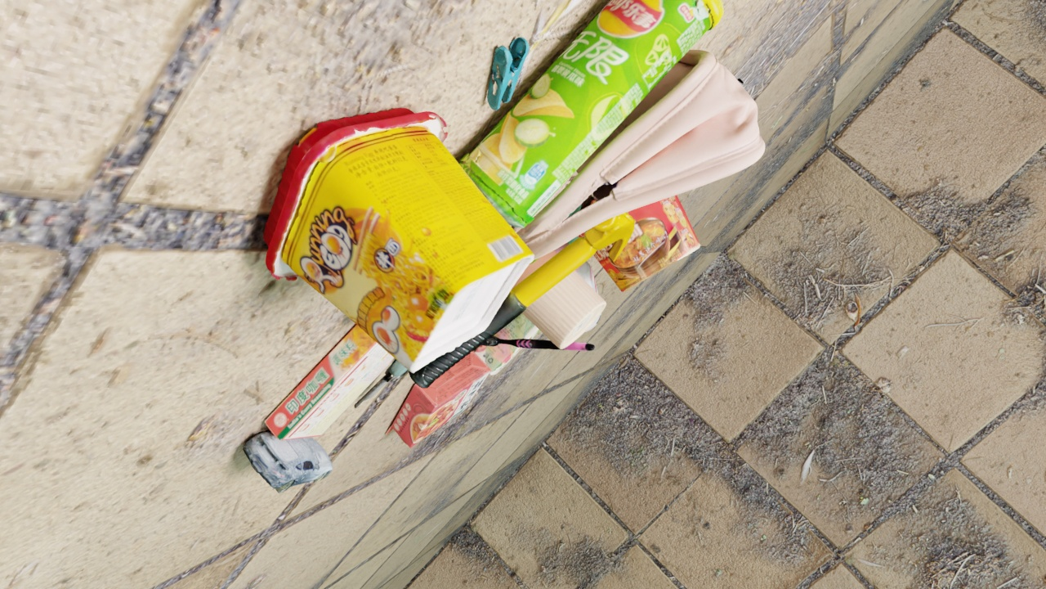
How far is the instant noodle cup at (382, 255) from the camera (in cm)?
44.8
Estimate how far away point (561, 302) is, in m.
0.867
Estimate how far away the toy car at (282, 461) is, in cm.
70.7
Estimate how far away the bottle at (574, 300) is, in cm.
103.0
